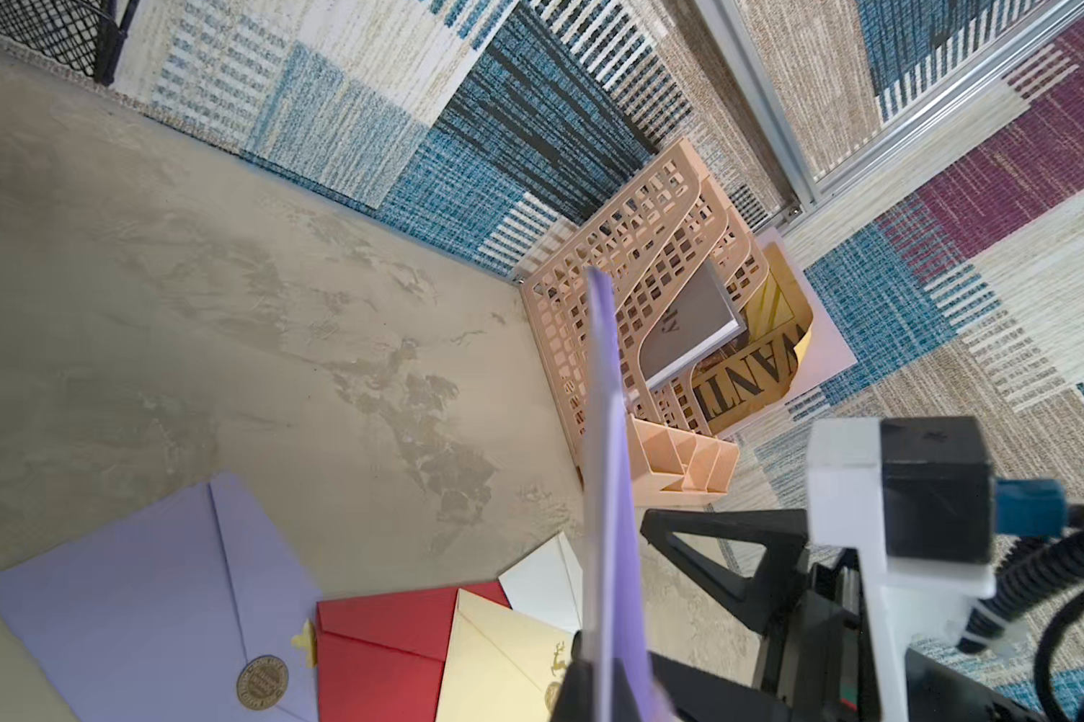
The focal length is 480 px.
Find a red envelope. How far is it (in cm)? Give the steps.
Pixel: (385, 635)
Edge pixels: (319, 709), (436, 707)
Size in the image = sqrt((436 - 319)^2 + (709 - 707)^2) = 117 px
Physical size ≈ 7.2 cm
Distance from the camera = focal length * physical size / size in the image = 480 * 7.2 / 117 = 29.5 cm
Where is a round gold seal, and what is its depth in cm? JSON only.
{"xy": [264, 675], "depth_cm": 26.2}
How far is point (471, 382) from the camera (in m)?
0.509
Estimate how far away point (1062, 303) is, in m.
0.610
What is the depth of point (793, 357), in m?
0.688
